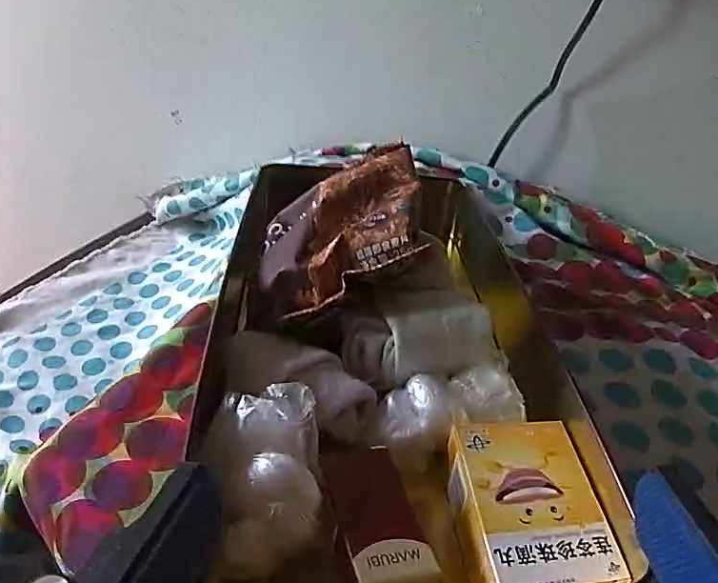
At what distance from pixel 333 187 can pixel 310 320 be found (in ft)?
0.24

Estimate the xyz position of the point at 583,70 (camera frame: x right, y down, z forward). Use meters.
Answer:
(0.199, -0.203, 0.477)

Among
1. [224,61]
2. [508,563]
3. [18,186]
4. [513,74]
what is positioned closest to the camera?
[508,563]

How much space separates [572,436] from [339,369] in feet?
0.35

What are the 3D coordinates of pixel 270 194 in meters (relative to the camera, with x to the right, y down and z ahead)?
(-0.064, -0.070, 0.417)

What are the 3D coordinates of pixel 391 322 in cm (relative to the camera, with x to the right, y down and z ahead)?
(1.5, 1.4, 26.6)

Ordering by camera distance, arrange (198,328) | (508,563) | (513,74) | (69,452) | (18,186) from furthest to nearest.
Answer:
1. (18,186)
2. (513,74)
3. (198,328)
4. (69,452)
5. (508,563)

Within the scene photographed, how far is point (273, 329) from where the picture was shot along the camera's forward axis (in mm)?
279

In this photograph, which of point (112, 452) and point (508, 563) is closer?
point (508, 563)

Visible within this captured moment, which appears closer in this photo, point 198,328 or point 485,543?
point 485,543

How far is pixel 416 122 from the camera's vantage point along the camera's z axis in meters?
0.57

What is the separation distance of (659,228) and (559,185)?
0.349 feet

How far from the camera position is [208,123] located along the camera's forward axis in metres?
0.69

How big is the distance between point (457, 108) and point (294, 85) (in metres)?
0.19

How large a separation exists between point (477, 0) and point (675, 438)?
41.8cm

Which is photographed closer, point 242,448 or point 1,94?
point 242,448

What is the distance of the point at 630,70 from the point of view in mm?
457

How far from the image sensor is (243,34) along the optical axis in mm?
616

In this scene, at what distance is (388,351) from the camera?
0.865 ft

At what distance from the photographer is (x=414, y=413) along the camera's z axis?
24.3 centimetres

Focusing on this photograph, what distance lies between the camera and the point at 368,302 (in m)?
0.28

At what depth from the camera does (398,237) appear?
26.1 centimetres

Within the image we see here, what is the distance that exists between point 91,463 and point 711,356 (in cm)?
39.0
